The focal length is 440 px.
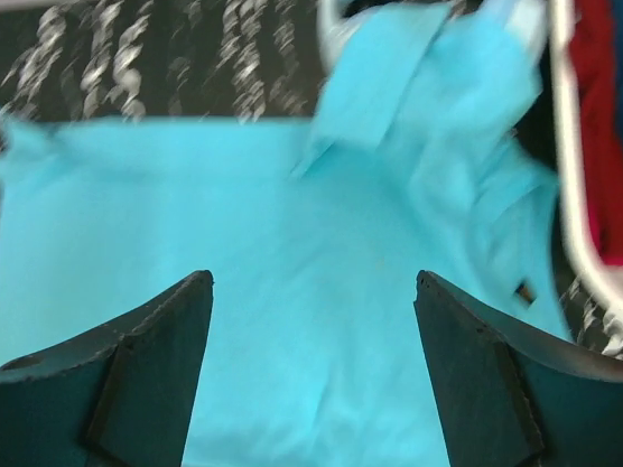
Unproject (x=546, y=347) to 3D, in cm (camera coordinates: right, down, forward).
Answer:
(4.5, 2.2, 8.3)

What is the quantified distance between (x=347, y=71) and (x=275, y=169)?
0.128m

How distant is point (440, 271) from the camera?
37.3 cm

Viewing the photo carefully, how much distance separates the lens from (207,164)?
1.438ft

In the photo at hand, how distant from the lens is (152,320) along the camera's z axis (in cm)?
9.9

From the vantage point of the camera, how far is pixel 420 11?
1.093 ft

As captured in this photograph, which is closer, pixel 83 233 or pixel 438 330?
pixel 438 330

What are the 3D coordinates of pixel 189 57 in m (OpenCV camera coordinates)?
(-0.128, -0.186, 0.460)

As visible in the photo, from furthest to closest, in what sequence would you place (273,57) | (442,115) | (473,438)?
1. (273,57)
2. (442,115)
3. (473,438)

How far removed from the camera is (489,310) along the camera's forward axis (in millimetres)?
107

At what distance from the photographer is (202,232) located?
0.430 metres

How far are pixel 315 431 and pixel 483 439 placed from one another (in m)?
0.321

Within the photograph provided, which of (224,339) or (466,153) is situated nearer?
(466,153)

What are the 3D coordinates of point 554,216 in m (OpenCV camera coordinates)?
(0.204, -0.014, 0.364)

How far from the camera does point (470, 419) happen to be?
9.7 cm

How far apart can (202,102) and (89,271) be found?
0.209 metres

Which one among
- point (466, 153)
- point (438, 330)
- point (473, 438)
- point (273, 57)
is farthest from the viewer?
point (273, 57)

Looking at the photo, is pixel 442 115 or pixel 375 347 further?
pixel 375 347

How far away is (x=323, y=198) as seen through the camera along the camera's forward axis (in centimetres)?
40.9

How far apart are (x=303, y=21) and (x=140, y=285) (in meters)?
0.310

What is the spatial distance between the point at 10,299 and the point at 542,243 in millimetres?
526

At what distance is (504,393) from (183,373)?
0.258ft

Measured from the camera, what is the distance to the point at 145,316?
0.104 metres
